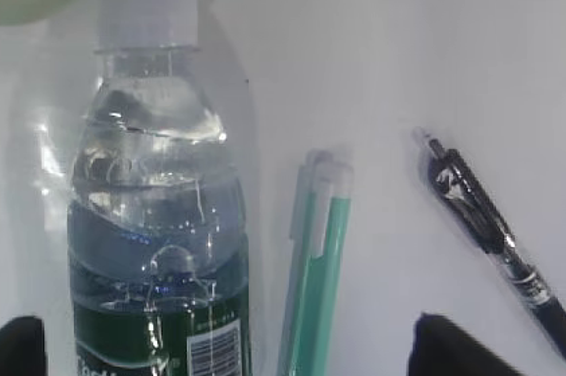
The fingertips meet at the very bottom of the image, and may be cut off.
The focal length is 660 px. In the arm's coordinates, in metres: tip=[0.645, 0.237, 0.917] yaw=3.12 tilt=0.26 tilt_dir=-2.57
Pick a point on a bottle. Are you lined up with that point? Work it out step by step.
Bottle: at (163, 335)
Where the gripper would land: (167, 239)
Offset right in the image: about -0.002 m
Offset up in the image: about -0.028 m
Image right, in the arm's axes = (cos(yaw), sin(yaw)) = (cos(3.12), sin(3.12)) = (-1.000, 0.022)
Image up, in the arm's axes = (-sin(yaw), cos(yaw)) = (-0.022, -1.000)
Move = offset right * image right + offset up * image up = -0.002 * (-1.000, 0.022) + (-0.028) * (-0.022, -1.000) = (0.003, 0.028) m
Target = tip + move = (0.645, 0.237) + (0.003, 0.028) = (0.648, 0.265) m
Distance to move = sqrt(0.003^2 + 0.028^2) = 0.028 m
Lined up (within 0.02 m)? 0.028 >= 0.02, so no
